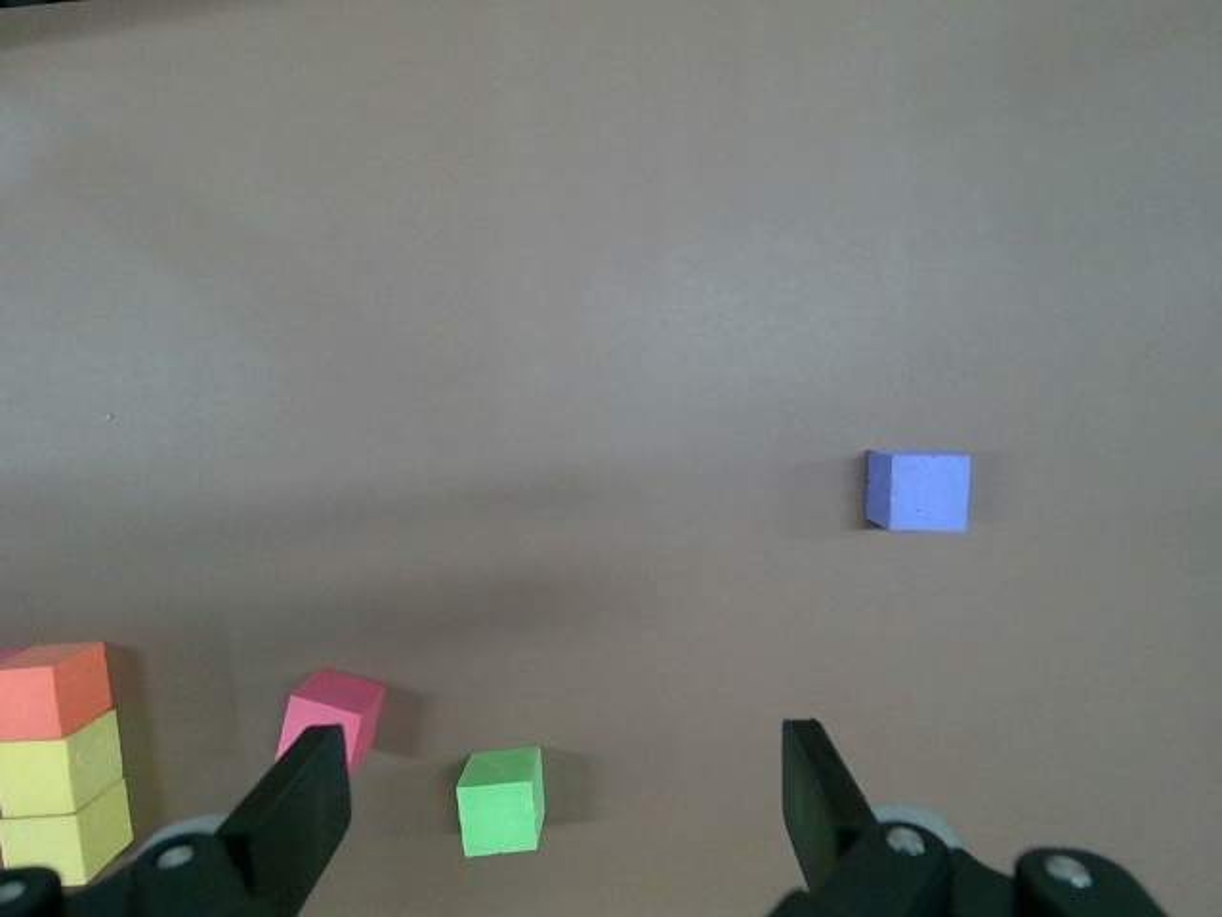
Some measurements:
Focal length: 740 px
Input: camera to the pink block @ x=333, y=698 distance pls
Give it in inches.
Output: About 23.3 inches.
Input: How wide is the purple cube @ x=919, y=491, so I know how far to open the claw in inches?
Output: About 2.9 inches.
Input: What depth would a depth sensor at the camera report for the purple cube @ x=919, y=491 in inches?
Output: About 21.7 inches.
